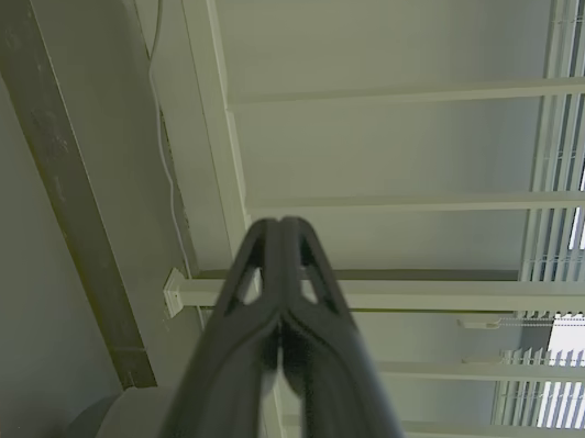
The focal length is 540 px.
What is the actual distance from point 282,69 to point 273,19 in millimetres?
94

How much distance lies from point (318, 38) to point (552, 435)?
940 millimetres

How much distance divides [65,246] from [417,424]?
84.5 cm

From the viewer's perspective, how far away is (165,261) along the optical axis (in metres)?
1.034

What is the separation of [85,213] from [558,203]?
725 millimetres

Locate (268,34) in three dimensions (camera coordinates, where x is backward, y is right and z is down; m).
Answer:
(-0.974, -0.044, -0.339)

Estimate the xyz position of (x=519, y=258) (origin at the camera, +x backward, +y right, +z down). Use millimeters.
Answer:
(-1087, 444, 76)

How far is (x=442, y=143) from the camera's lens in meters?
1.043

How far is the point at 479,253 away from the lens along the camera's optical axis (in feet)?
3.583

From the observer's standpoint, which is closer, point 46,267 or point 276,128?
point 46,267

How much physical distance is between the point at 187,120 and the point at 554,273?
774 millimetres

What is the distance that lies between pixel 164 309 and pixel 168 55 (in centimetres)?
48.3

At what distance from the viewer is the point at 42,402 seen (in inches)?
29.64

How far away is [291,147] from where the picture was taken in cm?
107.9

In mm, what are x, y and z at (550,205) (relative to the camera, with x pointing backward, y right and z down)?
(-862, 401, -22)

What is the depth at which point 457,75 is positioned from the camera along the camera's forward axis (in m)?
0.976

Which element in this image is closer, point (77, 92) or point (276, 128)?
point (77, 92)

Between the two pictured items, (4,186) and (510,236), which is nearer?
(4,186)

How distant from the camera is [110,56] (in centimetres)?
82.2

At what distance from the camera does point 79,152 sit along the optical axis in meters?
0.732

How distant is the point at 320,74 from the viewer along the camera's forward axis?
1004 millimetres
